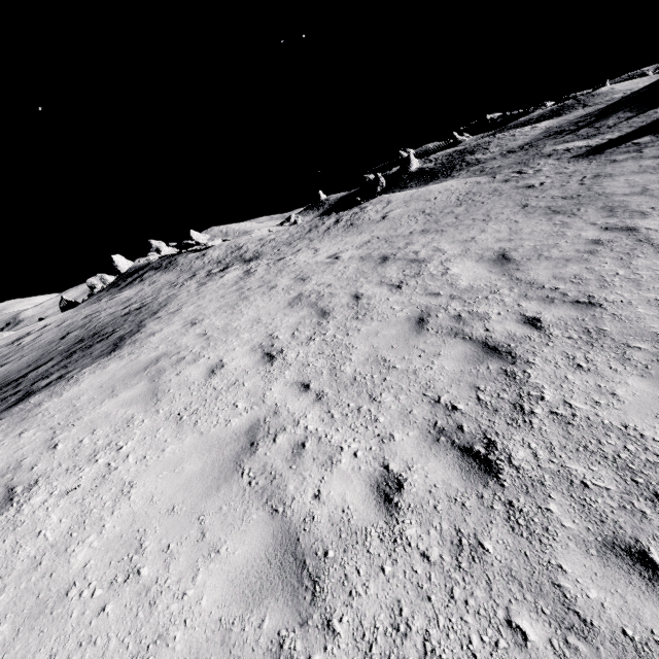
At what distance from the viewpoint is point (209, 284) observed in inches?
627

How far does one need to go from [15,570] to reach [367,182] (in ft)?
207

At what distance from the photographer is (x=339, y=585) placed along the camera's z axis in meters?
2.82

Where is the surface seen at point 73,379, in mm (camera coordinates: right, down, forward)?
(-5751, 1123, 7406)

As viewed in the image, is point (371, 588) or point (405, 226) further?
point (405, 226)

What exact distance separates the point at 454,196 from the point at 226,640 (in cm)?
2215

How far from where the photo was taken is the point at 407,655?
2.36 metres

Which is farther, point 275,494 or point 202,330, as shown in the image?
point 202,330

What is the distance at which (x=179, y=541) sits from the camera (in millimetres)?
3439

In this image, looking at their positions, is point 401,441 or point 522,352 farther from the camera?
point 522,352

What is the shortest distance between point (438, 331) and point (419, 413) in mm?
2230

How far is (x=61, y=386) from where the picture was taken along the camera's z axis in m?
7.15

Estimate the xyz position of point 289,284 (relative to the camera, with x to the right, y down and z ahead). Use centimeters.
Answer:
(-139, -157, 1159)

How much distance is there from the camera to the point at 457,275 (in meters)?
8.60

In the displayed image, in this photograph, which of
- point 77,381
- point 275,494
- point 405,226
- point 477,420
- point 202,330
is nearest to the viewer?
point 275,494

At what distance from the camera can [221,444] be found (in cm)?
455

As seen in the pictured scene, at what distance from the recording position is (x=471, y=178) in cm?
2444

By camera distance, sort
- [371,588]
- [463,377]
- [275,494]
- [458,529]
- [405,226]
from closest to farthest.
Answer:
1. [371,588]
2. [458,529]
3. [275,494]
4. [463,377]
5. [405,226]

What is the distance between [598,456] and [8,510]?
6.86m

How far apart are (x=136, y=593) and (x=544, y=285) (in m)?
8.08

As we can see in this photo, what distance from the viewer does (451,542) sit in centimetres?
299

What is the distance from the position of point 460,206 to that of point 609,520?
16.8 metres

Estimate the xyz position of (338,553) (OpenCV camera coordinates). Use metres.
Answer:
(0.08, 2.07, 3.04)
